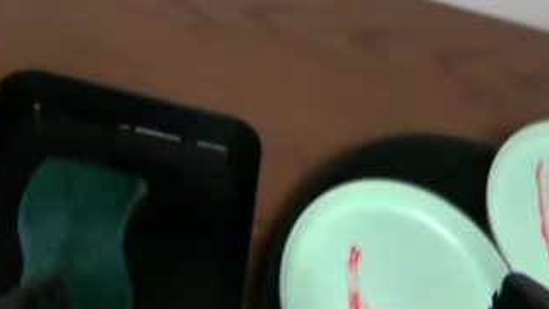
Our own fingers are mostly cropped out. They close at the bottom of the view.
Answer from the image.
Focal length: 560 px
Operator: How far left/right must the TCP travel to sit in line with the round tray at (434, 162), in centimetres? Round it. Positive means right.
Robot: +13
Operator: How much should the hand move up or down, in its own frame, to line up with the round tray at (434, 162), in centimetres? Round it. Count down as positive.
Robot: +19
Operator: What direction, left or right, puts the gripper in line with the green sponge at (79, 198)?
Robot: left
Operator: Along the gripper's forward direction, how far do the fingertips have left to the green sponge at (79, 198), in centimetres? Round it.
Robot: 22
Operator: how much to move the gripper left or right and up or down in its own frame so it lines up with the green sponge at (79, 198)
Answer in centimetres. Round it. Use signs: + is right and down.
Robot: -13, +14
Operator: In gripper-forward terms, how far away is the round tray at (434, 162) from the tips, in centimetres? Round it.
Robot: 35
